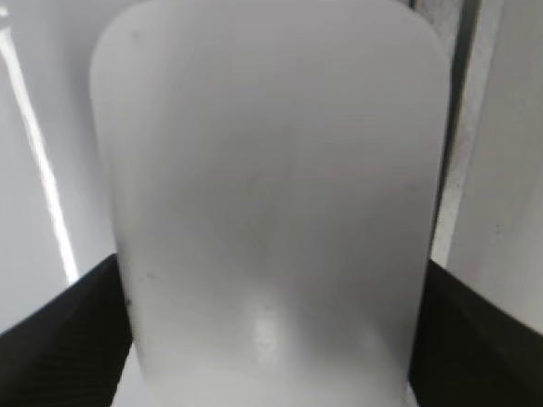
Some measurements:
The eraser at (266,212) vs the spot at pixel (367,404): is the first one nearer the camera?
Yes
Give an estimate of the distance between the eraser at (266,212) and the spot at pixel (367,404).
About 58 mm apart.
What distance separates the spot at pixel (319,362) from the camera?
I'd estimate 109 mm.
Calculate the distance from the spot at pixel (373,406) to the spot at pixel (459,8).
98 mm or so.
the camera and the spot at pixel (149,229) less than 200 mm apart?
Yes
